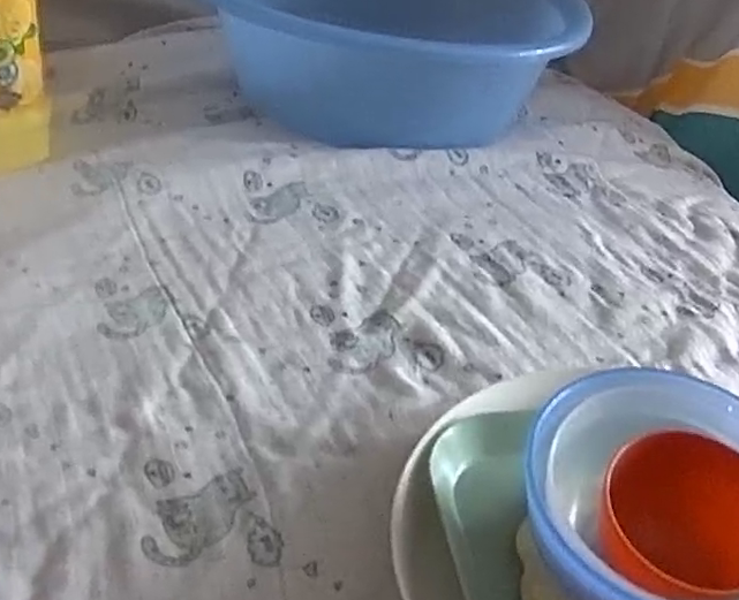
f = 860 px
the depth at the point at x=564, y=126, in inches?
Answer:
24.6in
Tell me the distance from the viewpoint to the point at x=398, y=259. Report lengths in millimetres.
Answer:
454mm
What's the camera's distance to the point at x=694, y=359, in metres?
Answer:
0.400m
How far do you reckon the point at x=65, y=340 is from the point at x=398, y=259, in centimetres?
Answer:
17.7cm
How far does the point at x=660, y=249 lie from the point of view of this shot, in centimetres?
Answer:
49.5cm
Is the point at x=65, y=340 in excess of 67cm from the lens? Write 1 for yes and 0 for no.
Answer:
0
